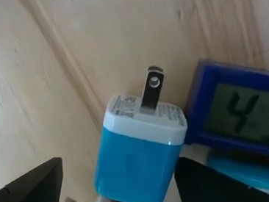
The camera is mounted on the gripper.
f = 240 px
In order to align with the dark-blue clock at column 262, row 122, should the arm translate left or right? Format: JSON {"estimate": "right"}
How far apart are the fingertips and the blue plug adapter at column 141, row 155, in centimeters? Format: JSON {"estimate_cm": 2.1}
